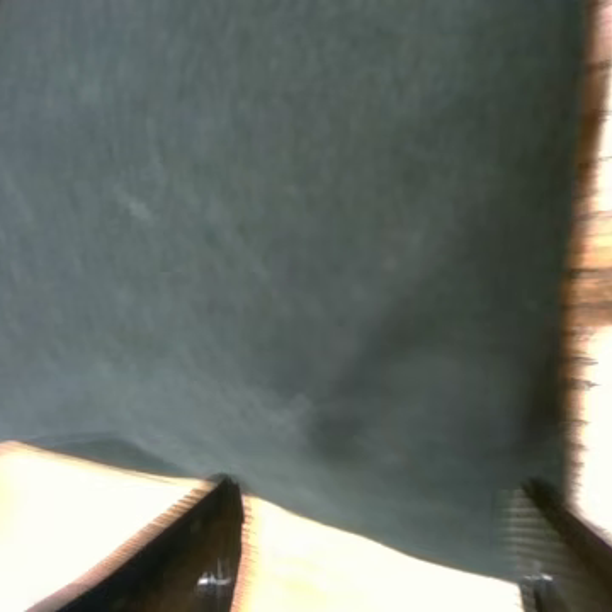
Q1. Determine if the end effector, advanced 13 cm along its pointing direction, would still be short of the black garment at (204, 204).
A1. Nope.

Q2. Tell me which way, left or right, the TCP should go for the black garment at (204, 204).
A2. Left.

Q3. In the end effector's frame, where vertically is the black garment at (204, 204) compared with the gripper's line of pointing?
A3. Up by 3.5 cm.

